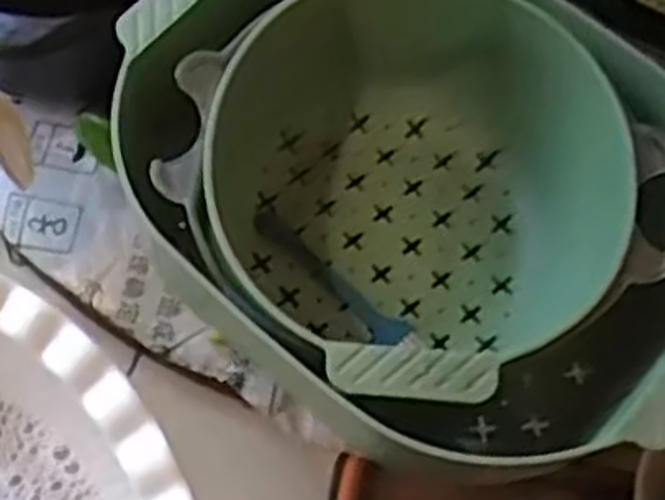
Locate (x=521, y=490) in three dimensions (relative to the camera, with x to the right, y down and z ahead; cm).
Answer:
(10.3, 13.3, 57.3)

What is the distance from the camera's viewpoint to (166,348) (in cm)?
56.3

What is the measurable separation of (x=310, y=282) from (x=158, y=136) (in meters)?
0.119

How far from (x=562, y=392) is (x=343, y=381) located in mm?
176

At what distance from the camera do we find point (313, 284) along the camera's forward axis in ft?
1.760

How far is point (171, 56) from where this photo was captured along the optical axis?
482mm

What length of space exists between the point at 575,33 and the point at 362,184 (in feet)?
0.426

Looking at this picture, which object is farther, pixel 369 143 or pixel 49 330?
pixel 369 143

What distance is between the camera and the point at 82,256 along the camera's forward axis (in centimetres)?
57.9

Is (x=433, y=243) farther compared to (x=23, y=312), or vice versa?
(x=433, y=243)

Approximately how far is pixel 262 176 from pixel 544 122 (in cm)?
14.7

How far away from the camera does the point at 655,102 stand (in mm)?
514

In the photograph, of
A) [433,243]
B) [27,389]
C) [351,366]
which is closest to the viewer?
[351,366]

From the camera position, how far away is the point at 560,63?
0.513 meters

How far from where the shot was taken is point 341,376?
42.1 centimetres

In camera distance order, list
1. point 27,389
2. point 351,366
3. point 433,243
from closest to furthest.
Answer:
point 351,366 → point 27,389 → point 433,243

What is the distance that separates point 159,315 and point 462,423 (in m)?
0.175

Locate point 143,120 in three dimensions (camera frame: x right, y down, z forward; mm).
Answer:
(-86, -59, 466)

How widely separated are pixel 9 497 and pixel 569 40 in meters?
0.341

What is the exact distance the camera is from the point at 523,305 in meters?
0.538

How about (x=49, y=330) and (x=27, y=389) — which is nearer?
(x=49, y=330)

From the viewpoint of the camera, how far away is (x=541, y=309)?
1.710 feet

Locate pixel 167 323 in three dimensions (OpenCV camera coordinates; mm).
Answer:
(-92, 41, 568)
